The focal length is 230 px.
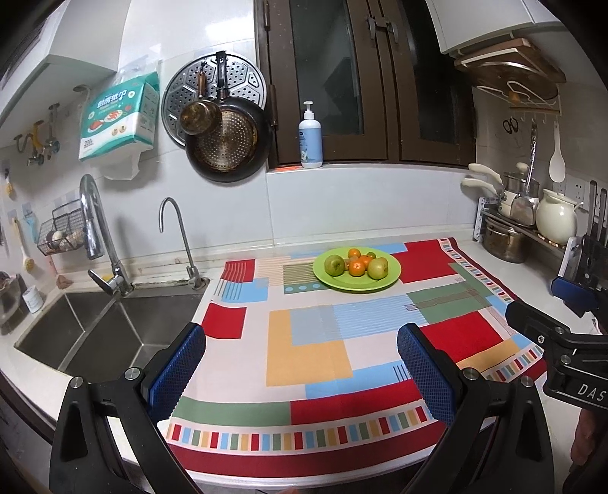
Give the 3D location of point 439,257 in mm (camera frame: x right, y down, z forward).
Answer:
(403, -1, 598)

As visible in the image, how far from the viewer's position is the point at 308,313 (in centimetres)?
44.8

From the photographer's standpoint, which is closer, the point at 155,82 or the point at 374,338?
the point at 374,338

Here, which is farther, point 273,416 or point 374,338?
point 374,338

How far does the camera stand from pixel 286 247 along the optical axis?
25.88 inches

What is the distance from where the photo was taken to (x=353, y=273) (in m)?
0.539

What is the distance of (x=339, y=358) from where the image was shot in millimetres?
339

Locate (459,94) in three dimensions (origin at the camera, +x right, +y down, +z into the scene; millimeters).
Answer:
(575, -598, 544)

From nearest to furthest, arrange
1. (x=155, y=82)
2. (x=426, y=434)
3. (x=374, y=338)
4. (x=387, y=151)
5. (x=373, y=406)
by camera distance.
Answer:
(x=426, y=434) → (x=373, y=406) → (x=374, y=338) → (x=155, y=82) → (x=387, y=151)

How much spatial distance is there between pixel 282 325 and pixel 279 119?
53.8 centimetres

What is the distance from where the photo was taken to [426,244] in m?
0.651

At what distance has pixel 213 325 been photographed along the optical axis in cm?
41.8

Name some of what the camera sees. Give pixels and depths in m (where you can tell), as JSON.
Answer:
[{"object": "colourful patchwork cloth", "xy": [315, 342], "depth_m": 0.376}, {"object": "pump bottle", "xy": [310, 142], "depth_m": 0.557}, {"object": "green plate", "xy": [391, 275], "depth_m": 0.515}, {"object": "double steel sink", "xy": [87, 330]}]

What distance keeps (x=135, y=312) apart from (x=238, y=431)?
46.1cm

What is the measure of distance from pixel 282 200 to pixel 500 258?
0.717 metres

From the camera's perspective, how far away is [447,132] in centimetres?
61.1

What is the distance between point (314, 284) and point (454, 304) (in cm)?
32.4

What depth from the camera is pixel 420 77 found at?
1.725ft
